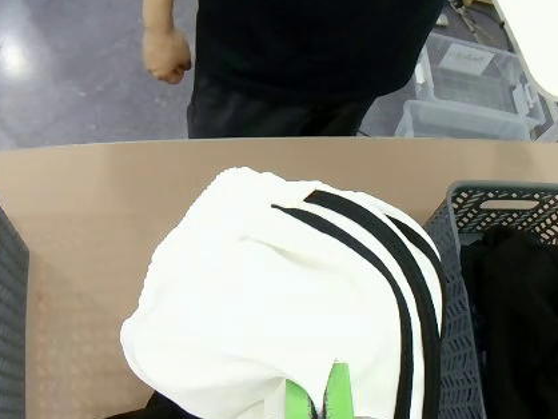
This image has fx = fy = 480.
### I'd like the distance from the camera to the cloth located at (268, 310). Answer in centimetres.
14.5

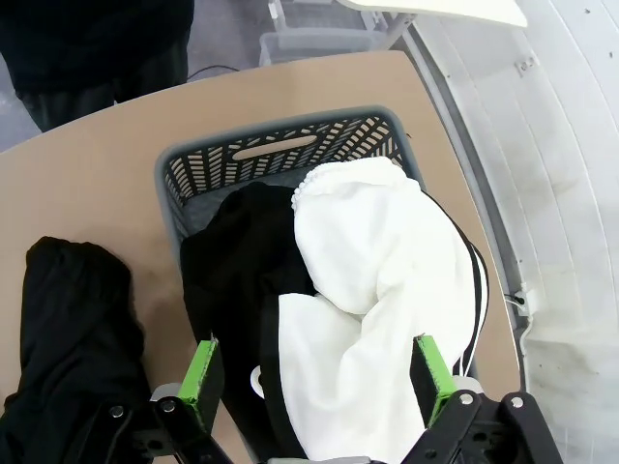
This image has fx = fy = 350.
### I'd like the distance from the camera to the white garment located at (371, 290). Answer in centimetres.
18.4

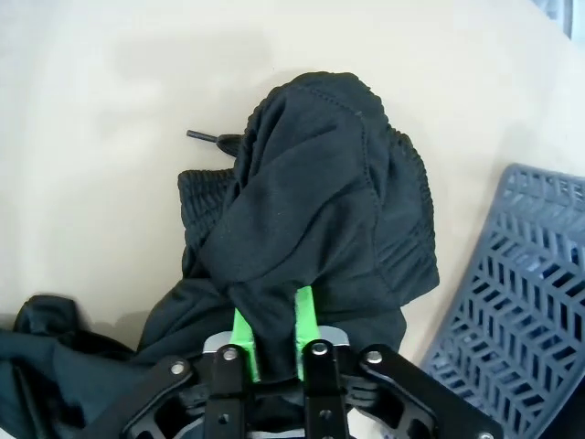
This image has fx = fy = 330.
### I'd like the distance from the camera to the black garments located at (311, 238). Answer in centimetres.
11.9

